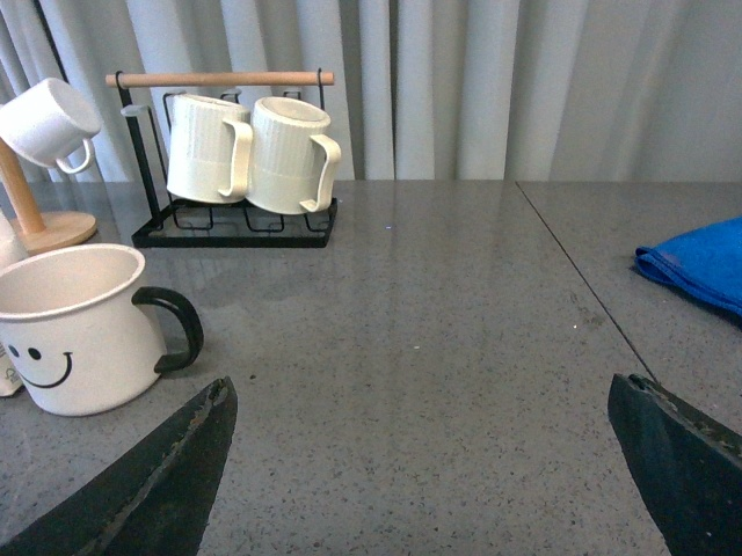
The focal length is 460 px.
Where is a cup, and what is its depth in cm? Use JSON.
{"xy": [75, 330], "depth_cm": 26.9}
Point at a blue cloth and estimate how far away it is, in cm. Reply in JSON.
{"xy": [696, 266], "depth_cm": 43.4}
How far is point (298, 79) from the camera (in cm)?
49.4
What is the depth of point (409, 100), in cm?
68.8
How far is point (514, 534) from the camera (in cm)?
23.4
